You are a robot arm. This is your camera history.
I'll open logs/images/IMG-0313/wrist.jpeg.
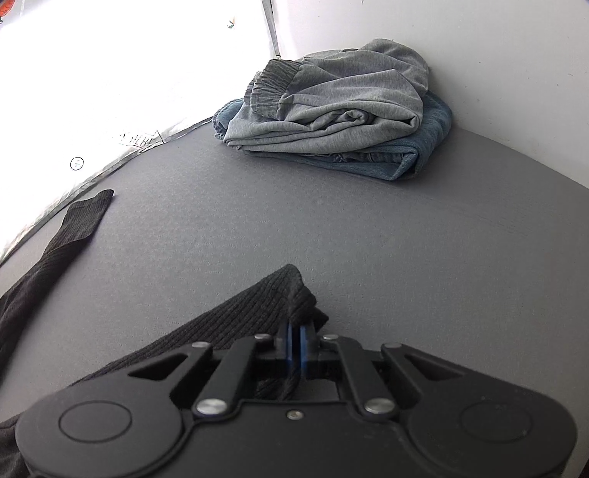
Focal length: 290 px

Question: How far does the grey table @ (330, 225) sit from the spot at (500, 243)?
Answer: roughly 17 cm

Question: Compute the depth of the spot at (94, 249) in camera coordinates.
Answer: Looks like 30 cm.

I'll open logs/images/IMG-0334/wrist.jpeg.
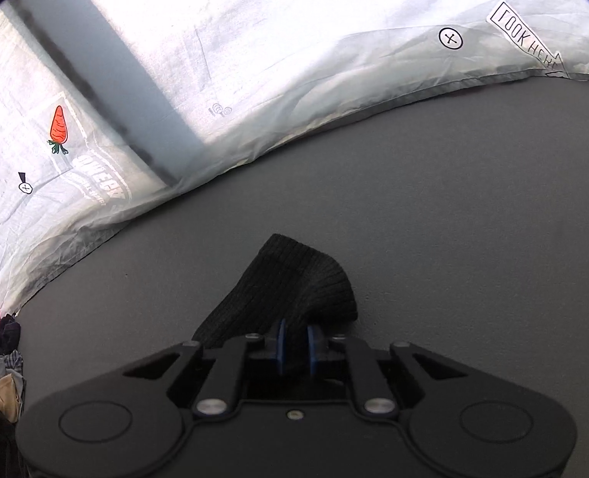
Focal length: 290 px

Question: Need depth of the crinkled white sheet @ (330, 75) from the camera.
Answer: Estimated at 26 cm.

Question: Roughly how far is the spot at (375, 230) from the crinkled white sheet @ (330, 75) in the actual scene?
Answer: About 17 cm.

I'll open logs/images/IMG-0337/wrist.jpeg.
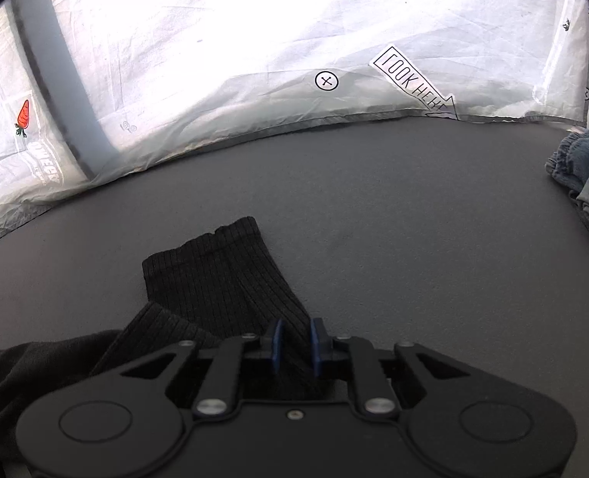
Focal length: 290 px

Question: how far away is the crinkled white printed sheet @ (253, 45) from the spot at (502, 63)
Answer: Around 35 cm, point to point.

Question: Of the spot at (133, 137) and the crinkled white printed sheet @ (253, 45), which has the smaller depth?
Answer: The crinkled white printed sheet @ (253, 45) is nearer.

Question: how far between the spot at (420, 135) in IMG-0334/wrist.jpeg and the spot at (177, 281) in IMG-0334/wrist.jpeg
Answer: They're about 26 cm apart.

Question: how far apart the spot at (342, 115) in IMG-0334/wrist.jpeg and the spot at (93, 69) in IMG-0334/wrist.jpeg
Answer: It's about 25 cm.

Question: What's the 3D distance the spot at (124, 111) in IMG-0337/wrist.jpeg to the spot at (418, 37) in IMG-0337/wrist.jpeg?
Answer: Best guess: 39 cm.

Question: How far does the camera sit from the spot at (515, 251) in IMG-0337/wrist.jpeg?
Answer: It's roughly 18 cm from the lens.

